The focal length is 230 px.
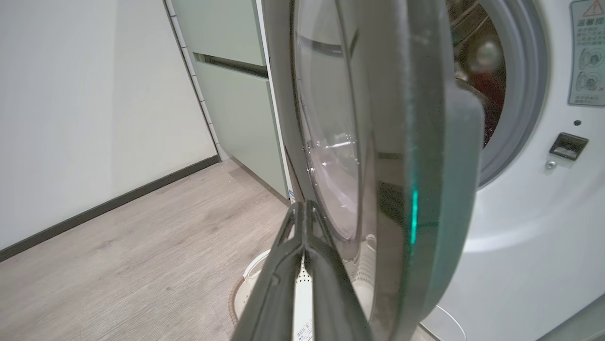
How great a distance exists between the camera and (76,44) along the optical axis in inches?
29.20

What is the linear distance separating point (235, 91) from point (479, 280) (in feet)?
2.38

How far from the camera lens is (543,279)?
0.25 metres

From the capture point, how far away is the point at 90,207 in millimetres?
990

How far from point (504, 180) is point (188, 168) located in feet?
4.00

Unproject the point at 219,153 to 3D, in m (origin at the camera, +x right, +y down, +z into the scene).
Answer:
(-0.441, -0.094, 1.241)

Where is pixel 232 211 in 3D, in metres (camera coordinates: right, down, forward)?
(-0.274, 0.162, 0.919)

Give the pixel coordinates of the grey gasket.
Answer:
[525, 95]

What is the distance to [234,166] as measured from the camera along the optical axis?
1.20m

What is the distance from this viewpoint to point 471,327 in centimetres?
37.1

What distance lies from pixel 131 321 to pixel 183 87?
86.8 cm

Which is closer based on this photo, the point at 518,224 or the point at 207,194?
the point at 518,224

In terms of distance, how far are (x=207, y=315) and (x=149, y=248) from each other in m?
0.38

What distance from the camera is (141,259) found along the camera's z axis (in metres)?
0.76

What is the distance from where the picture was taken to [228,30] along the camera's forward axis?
56.9 centimetres

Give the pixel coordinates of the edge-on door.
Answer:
[425,142]

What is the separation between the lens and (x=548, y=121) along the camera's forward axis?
20.3cm

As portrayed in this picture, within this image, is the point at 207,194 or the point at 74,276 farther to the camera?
the point at 207,194

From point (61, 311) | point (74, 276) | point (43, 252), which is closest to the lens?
point (61, 311)
